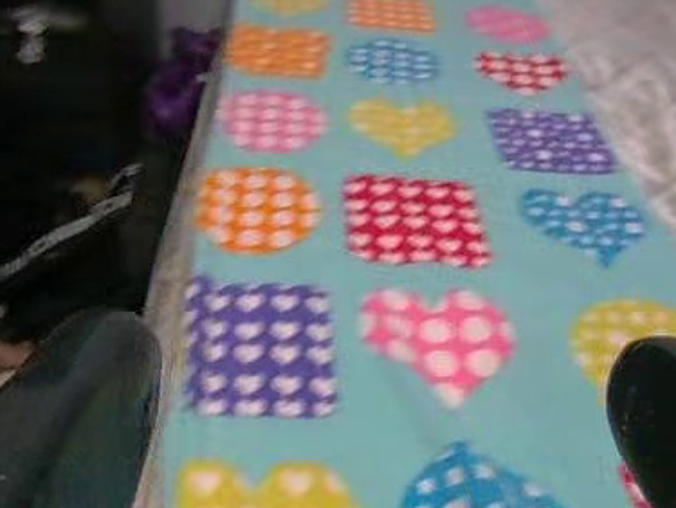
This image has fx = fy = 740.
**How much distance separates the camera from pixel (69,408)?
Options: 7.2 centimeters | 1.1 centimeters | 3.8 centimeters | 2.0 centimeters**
7.2 centimeters

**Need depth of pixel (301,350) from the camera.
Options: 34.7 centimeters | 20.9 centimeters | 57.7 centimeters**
57.7 centimeters

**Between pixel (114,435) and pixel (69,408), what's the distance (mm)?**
11 millimeters

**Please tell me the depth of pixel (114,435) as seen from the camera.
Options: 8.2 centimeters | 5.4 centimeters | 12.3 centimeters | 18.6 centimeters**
8.2 centimeters

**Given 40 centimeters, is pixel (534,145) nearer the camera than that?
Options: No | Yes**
No

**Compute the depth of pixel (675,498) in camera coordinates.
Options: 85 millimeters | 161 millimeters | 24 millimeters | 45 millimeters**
85 millimeters

